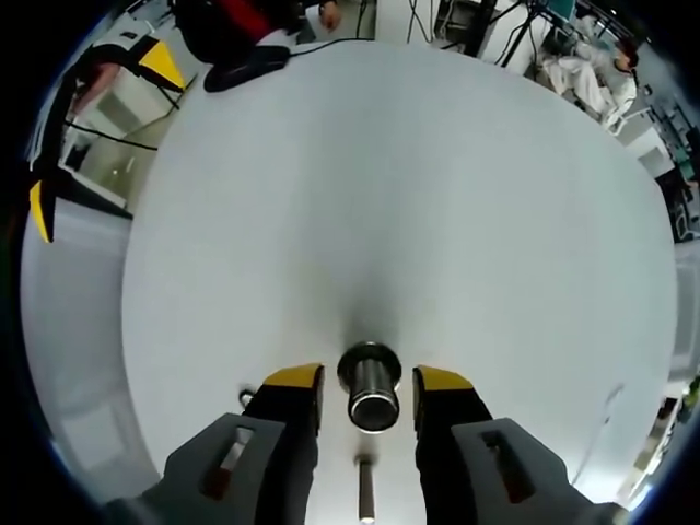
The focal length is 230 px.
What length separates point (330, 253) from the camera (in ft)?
0.488

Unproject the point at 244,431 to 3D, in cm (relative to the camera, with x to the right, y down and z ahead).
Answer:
(-3.6, 5.2, 5.3)

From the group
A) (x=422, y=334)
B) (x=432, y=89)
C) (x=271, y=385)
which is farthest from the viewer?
(x=432, y=89)

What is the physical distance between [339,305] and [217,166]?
16.0cm

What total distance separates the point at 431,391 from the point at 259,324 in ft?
0.378

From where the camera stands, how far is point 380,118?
0.165 meters

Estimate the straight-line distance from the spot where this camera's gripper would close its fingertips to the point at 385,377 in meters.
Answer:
0.032

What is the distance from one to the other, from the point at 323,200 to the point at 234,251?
7.4cm

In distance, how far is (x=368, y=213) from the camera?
0.152m

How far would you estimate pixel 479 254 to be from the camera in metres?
0.147

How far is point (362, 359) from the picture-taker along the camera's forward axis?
0.121m

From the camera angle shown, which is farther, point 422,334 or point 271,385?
point 422,334

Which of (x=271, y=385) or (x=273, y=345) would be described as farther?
(x=273, y=345)

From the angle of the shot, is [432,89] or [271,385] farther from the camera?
[432,89]

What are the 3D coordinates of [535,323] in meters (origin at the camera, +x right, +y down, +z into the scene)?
(0.137, 0.043, 0.138)

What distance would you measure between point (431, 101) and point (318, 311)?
20.7cm

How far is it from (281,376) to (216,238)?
12.1cm

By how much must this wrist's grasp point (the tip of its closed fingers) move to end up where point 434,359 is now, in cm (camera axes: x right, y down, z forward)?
(4.6, -0.2, 1.2)

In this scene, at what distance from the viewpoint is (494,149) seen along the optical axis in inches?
6.31

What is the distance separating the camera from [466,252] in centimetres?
14.7

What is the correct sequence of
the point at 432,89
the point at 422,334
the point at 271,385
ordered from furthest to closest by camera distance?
the point at 432,89 → the point at 422,334 → the point at 271,385

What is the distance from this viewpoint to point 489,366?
135mm

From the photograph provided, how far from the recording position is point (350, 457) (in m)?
0.126

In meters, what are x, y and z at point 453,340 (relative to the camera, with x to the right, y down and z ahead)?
(0.062, 0.048, 0.139)

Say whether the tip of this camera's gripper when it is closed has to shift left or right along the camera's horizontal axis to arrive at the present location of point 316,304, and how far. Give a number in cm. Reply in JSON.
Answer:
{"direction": "left", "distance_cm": 3.1}

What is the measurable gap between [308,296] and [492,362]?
136 mm

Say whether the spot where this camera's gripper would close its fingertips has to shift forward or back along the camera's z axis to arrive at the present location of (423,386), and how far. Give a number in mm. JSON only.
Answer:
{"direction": "back", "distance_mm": 43}
